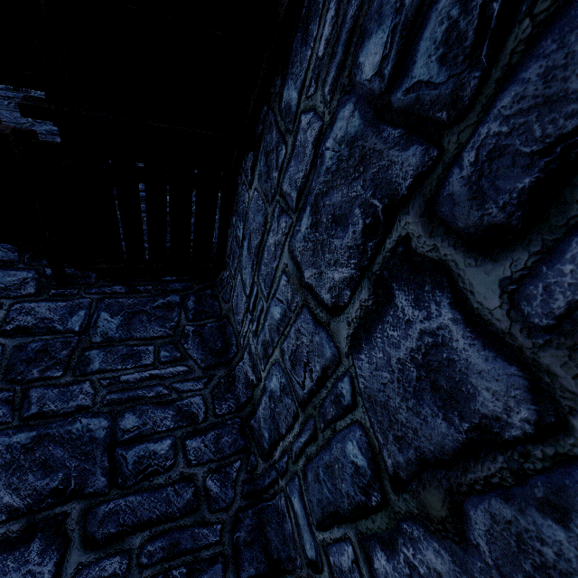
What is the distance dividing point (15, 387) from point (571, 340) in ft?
14.7

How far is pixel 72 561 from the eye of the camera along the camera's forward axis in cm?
240

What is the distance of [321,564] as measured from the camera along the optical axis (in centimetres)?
195

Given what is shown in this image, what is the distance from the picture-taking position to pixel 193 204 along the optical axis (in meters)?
6.28

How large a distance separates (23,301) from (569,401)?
5244 millimetres

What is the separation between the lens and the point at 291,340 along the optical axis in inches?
88.4

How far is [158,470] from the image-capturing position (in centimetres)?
298

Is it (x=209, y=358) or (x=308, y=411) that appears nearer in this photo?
(x=308, y=411)

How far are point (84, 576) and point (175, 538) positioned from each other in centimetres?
70

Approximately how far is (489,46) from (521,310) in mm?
762

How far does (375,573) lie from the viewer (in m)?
1.42

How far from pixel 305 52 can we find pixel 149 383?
364cm

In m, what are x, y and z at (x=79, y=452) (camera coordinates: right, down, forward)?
(-2.11, 1.64, 2.91)

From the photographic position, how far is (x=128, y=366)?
3619 mm

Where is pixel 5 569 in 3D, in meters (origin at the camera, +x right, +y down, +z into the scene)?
(-2.23, 2.21, 2.28)

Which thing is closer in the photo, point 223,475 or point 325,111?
point 325,111

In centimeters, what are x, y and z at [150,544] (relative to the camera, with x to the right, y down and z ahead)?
(-124, 229, 259)

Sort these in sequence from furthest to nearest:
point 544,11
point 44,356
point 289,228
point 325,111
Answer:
point 44,356, point 289,228, point 325,111, point 544,11

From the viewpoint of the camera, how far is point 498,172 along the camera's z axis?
2.71ft

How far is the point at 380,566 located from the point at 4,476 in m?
3.31

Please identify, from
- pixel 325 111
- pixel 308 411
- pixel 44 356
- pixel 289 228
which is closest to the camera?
pixel 325 111

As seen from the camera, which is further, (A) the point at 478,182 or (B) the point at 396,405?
(B) the point at 396,405

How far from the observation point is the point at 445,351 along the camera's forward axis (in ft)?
3.31
